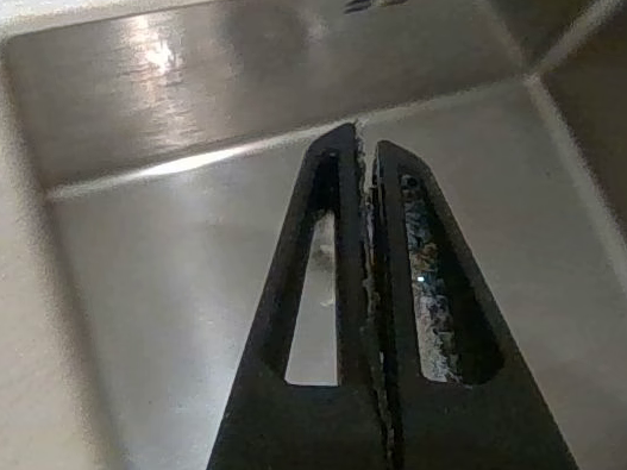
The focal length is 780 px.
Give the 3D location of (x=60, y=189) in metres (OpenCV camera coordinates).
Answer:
(-0.198, -0.035, 0.593)

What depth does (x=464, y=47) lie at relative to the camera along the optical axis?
2.128ft

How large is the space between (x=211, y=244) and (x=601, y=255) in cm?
35.9

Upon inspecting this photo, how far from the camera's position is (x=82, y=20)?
42.4 cm

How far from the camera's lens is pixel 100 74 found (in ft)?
1.582

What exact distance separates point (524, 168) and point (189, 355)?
358mm

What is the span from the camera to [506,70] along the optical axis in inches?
28.83

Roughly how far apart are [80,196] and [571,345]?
1.416 ft

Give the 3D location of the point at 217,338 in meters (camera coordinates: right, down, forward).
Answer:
(-0.075, 0.080, 0.601)

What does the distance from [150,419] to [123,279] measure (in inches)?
4.25

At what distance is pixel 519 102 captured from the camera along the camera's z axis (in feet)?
2.483

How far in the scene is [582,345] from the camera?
0.681 meters

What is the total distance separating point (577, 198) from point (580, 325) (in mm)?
124

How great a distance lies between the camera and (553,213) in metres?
0.721

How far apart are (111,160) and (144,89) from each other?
0.296 ft

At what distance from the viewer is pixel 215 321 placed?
605 millimetres

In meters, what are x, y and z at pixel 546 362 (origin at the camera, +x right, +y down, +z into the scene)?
(0.195, 0.107, 0.664)

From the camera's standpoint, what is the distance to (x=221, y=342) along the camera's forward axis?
1.966 ft
